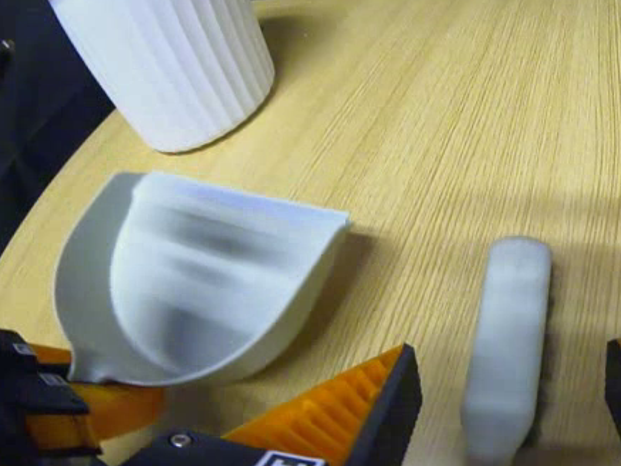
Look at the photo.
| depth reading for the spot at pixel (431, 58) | 403 mm. |
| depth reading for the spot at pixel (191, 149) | 451 mm. |
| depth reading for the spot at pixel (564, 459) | 177 mm. |
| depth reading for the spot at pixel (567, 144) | 285 mm. |
